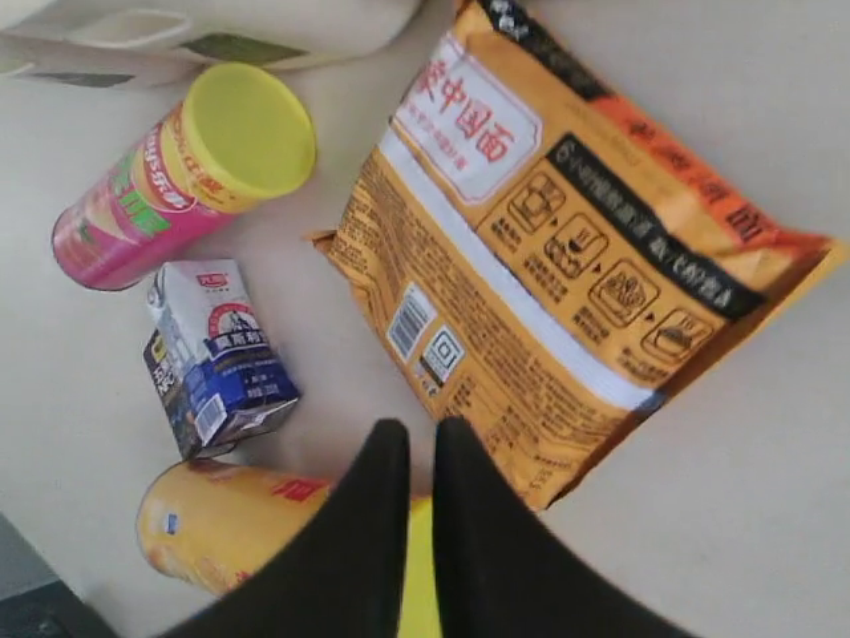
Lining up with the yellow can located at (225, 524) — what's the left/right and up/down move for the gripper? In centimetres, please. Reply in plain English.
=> Lining up the fingers on the yellow can located at (225, 524) means moving them 9.3 centimetres left and 14.6 centimetres down.
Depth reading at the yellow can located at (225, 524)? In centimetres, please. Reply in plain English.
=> From the lens, the yellow can located at (225, 524) is about 31.9 centimetres away.
